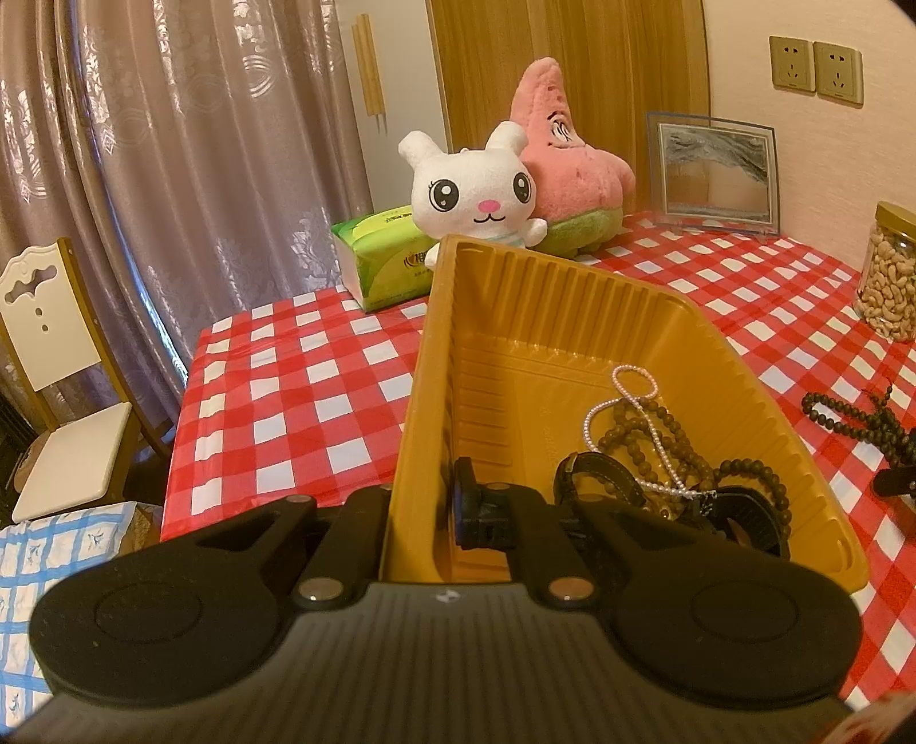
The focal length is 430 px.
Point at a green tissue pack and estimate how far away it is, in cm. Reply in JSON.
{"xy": [383, 252], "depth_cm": 42.2}
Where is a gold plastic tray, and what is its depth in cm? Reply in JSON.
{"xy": [572, 298], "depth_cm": 29.5}
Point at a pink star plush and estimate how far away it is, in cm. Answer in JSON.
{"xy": [566, 149], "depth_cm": 43.6}
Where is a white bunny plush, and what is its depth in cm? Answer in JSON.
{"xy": [474, 183], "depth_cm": 36.4}
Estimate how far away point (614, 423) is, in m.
0.258
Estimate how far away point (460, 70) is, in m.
0.440
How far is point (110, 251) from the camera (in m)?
1.015
